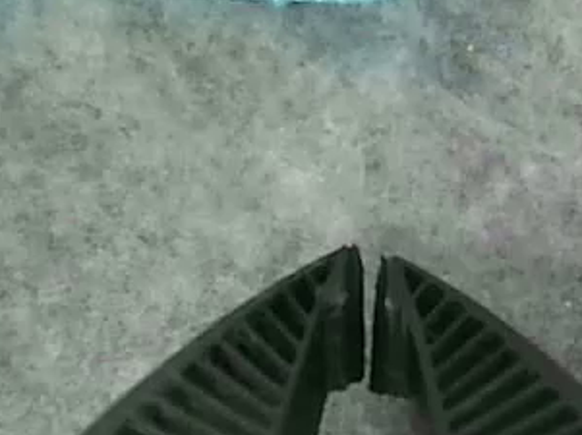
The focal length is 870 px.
<question>Please tell me the depth of the spot at (x=4, y=18) as seen from the camera.</question>
<answer>14.3cm</answer>
<question>Please tell me the depth of the spot at (x=482, y=157) as seen from the camera.</question>
<answer>13.6cm</answer>
<question>Please tell me the depth of the spot at (x=24, y=385) as seen from the camera.</question>
<answer>14.3cm</answer>
<question>Please tell me the depth of the spot at (x=577, y=385) as seen from the camera.</question>
<answer>9.8cm</answer>
